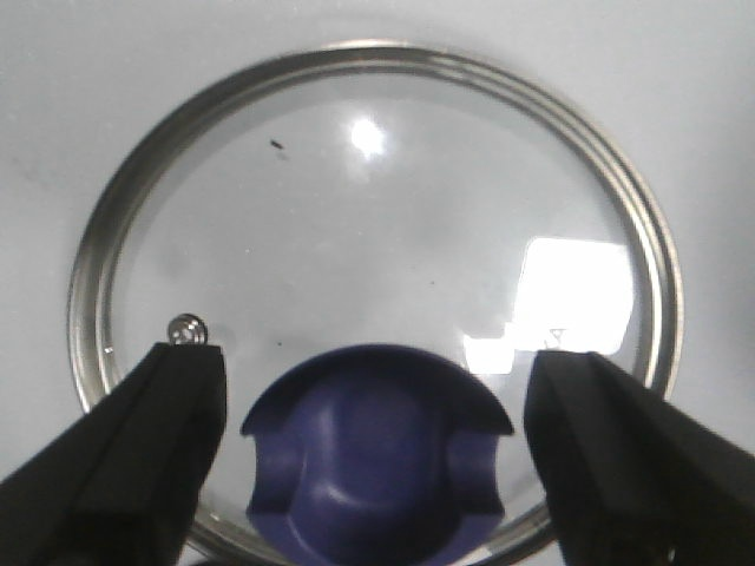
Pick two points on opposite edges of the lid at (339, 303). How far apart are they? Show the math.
Real size ≈ 17.7 cm
Edge pixels: (71, 303), (678, 303)
Size in the image = 678 − 71 = 607 px
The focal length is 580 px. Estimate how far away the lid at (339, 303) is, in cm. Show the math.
Depth = focal length × real size / size in the image = 580 × 17.7 / 607 = 16.9 cm
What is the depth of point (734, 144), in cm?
16.1
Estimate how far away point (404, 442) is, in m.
0.132
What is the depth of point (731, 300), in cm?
17.6
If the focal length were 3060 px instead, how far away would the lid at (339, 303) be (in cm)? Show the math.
Depth = focal length × real size / size in the image = 3060 × 17.7 / 607 = 89.2 cm
